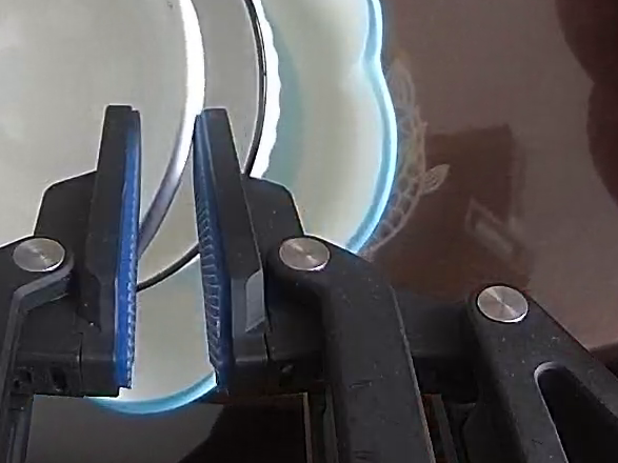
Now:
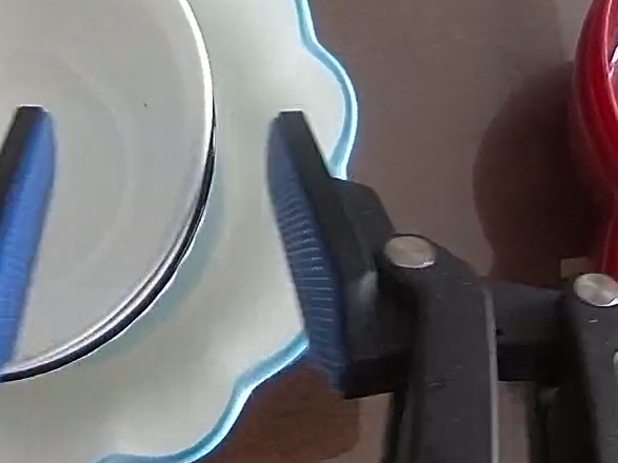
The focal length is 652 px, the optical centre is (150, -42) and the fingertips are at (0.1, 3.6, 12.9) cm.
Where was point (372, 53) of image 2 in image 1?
out of view
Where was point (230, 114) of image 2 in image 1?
[282, 18]
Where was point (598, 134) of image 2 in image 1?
out of view
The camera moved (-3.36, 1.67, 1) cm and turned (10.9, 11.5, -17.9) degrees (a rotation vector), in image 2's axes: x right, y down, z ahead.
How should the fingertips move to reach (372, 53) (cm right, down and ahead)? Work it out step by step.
In image 1: out of view, so can't triangulate
Depth by eye ≈ 20.6 cm
Right of the camera ≈ 7.3 cm
Down from the camera ≈ 3.1 cm
From the fingertips = (right, down, depth) - fingertips = (7.3, 3.1, 20.6) - (0.1, 3.6, 12.9) = (7.2, -0.5, 7.7) cm
Between the fingers? no
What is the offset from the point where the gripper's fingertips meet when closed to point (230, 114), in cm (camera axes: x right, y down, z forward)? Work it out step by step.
In image 1: (282, 18)
Lens distortion: small
Without the rotation = (282, 18) rotated by (-10.9, -11.5, 17.9) degrees = (109, 162)
Parallax in x = 109 - 230 = -121 px
Pixels from centre = 109 - 150 = -41 px
Depth = (focal length · move right - pixels from centre · move ahead) / parallax = (652 · (-3.36) - (-41) · 1) / (-121) = (-2190.72 - (-41)) / (-121) = -2149.72 / (-121) = 17.8 cm
Right of the camera = (x - centre x) · depth / focal length = (230 - 150) · 17.8 / 652 = 2.2 cm
Down from the camera = (y - centre y) · depth / focal length = (114 - (-42)) · 17.8 / 652 = 4.3 cm
From the fingertips = (right, down, depth) - fingertips = (2.2, 4.3, 17.8) - (0.1, 3.6, 12.9) = (2.1, 0.7, 4.9) cm
Between the fingers? no
